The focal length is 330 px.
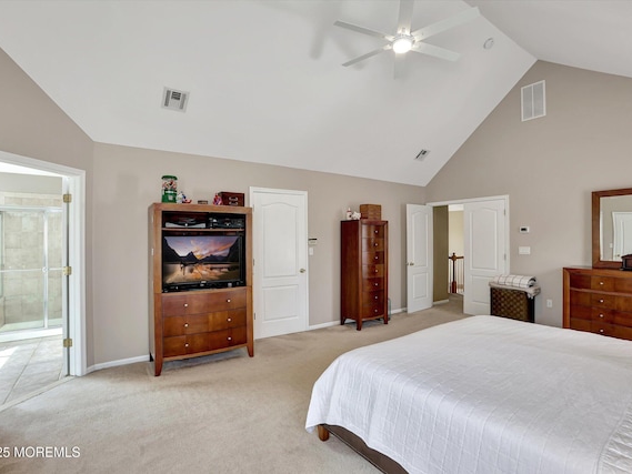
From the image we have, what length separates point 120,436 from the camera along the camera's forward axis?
240cm

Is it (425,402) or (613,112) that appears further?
(613,112)

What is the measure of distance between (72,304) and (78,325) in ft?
0.74

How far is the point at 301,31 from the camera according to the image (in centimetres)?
324

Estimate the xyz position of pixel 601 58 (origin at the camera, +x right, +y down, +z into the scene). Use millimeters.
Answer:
(3251, -2035, 3713)

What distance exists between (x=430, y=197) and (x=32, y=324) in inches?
272

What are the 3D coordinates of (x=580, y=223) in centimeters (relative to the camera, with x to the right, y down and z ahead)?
(366, -18, 452)

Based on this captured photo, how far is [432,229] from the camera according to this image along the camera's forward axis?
6.62 meters

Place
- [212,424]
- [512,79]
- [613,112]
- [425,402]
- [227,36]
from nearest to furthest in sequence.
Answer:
1. [425,402]
2. [212,424]
3. [227,36]
4. [613,112]
5. [512,79]

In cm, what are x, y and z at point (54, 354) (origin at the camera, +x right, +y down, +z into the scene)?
(-318, 144, 416)

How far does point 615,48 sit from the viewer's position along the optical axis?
10.7 feet

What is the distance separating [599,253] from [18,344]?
25.5 ft

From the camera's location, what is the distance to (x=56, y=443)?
2342mm

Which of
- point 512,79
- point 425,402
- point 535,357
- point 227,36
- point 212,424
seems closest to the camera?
point 425,402

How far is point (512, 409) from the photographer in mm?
1405

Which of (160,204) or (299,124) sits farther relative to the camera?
(299,124)

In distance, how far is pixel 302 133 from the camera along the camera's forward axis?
447 cm

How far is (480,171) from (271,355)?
4.56 m

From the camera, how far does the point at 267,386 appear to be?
3.14m

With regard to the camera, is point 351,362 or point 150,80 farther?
point 150,80

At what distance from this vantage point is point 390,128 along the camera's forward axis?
4.96 metres

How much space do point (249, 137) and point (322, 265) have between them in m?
2.20

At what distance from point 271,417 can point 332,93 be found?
11.5ft
